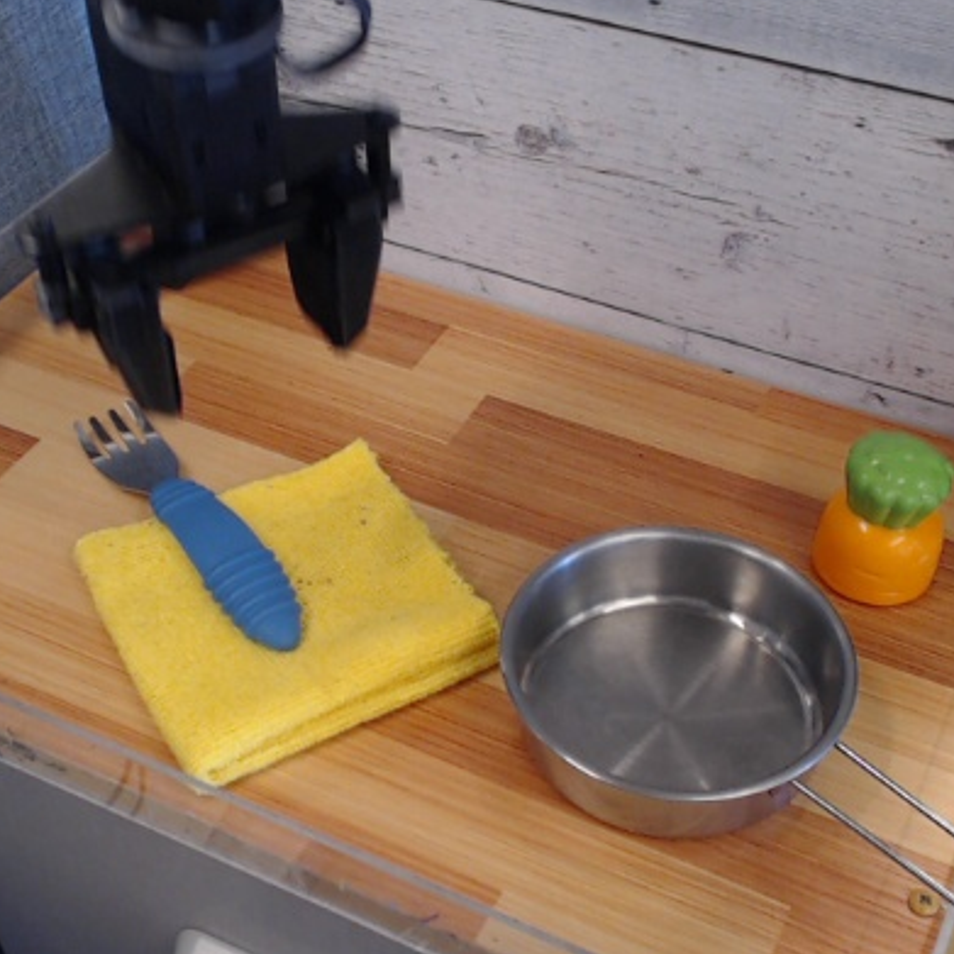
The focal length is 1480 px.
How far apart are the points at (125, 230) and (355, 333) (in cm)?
8.2
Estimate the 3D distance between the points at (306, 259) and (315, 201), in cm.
2.9
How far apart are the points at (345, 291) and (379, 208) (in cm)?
2.6
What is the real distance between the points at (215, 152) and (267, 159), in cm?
1.5
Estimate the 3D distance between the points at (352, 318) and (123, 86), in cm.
8.8
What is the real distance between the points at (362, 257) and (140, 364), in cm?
6.6
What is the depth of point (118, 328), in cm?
36.8
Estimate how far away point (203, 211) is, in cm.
36.2
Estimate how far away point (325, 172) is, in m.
0.390
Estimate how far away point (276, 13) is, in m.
0.335
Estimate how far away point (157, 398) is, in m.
0.394
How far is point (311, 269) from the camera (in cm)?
41.9
